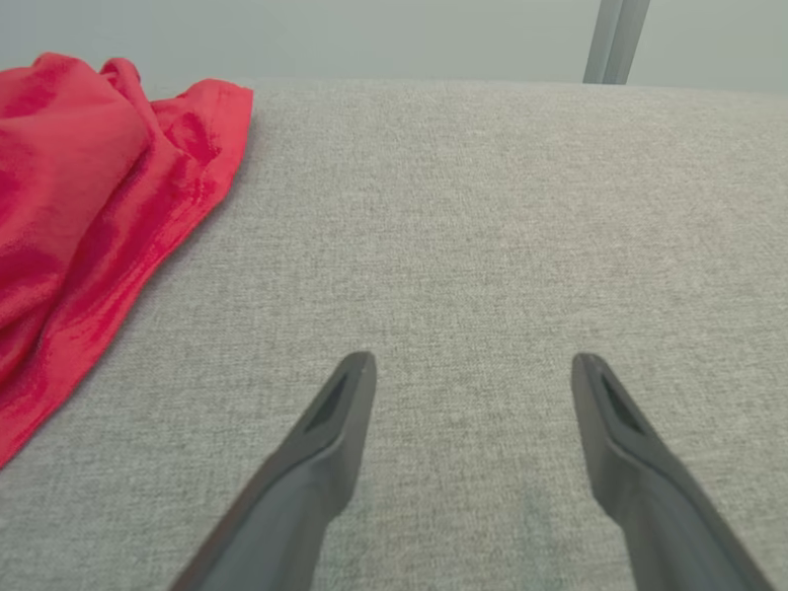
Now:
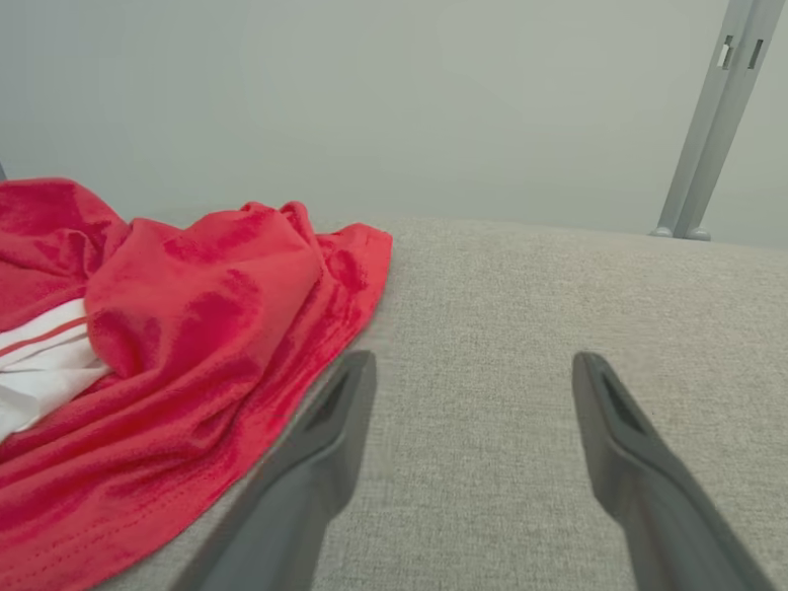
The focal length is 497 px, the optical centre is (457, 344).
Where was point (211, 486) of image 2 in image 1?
[13, 426]
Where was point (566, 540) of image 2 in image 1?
[498, 427]
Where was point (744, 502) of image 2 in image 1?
[703, 354]
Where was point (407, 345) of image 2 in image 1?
[282, 219]
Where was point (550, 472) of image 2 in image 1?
[473, 349]
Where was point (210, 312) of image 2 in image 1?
out of view
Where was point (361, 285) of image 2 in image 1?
[213, 151]
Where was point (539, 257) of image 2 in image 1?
[445, 108]
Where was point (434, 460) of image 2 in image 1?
[323, 354]
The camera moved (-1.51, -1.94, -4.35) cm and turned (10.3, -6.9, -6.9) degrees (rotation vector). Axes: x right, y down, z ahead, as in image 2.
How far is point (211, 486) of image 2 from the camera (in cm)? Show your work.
In image 1: (13, 426)
Lens distortion: too large to triangulate
Estimated depth ≈ 17.7 cm
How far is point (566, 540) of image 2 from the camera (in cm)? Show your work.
In image 1: (498, 427)
Lens distortion: small
Corrected for the turn = (498, 427) rotated by (-10.3, 6.9, 6.9) degrees = (546, 533)
Shift in x = 546 − 566 = -20 px
Pixels from centre = 546 − 457 = 89 px
Depth = (focal length × move right − pixels from centre × move ahead) / shift = (497 × (-1.51) − 89 × (-4.35)) / (-20) = (-750.47 − (-387.15)) / (-20) = -363.32 / (-20) = 18.2 cm
